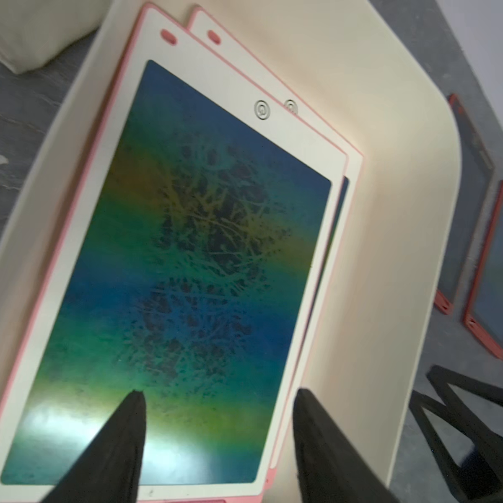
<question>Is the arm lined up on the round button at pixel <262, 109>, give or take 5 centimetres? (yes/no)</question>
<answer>no</answer>
